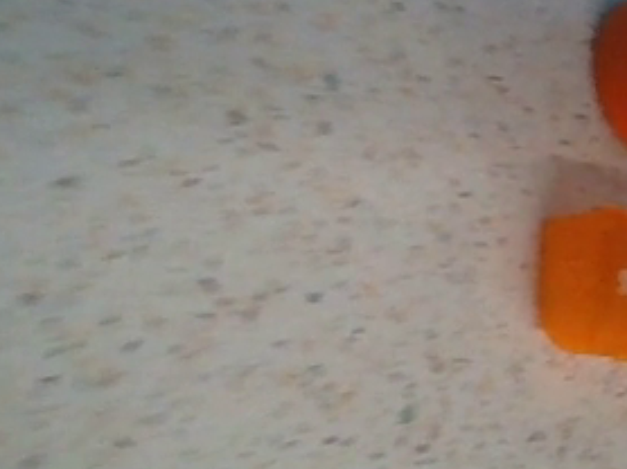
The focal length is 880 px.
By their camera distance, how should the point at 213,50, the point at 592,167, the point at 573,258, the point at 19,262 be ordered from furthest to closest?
the point at 592,167 → the point at 573,258 → the point at 213,50 → the point at 19,262

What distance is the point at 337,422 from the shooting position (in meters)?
0.210

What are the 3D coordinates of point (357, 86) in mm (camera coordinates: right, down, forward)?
(11, -37, 218)

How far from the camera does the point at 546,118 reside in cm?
24.9

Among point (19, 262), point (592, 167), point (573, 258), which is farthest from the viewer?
point (592, 167)

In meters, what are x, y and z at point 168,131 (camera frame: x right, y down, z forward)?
(-0.030, -0.022, 0.195)

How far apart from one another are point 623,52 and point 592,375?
9.6 cm

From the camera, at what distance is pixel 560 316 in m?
0.232

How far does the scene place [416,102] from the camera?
0.227 meters

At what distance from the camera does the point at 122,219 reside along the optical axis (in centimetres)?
18.9

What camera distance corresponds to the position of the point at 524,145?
0.244m

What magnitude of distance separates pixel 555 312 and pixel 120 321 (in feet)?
0.372

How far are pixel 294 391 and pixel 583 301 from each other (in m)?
0.079

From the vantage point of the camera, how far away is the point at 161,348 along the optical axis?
192mm

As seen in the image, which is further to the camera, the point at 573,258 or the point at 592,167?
the point at 592,167

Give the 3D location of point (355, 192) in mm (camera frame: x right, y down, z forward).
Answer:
(11, -10, 216)

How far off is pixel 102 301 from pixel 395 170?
0.078 metres

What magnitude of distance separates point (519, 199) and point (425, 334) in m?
0.050

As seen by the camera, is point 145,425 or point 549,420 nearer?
point 145,425

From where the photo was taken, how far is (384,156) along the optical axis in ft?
0.725

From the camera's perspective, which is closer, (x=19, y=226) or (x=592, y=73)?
(x=19, y=226)

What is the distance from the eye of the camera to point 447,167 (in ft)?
0.756

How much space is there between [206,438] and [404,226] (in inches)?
2.76
